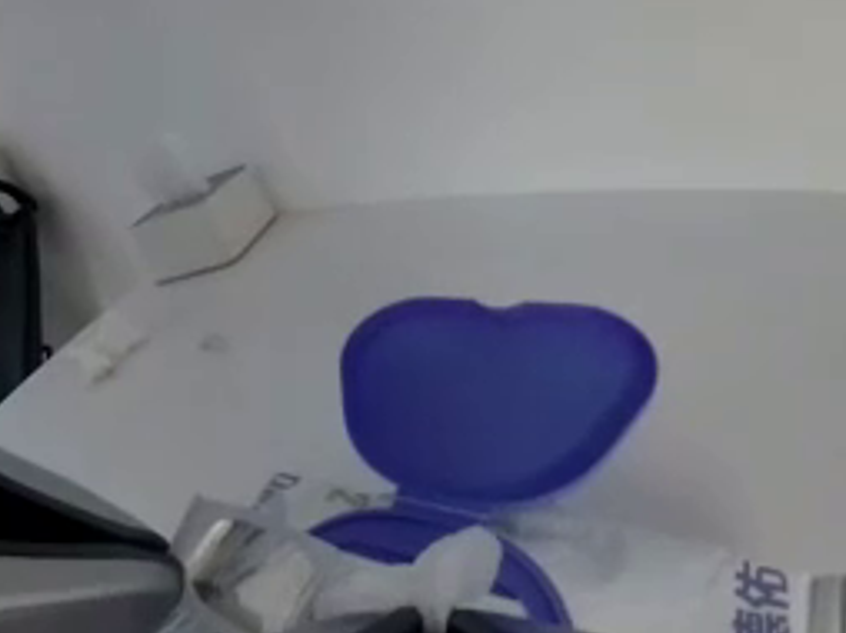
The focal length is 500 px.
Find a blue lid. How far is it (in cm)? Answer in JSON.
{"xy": [477, 408], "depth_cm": 16.5}
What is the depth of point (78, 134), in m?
0.64
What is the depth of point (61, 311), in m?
1.15
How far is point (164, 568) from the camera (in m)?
0.13
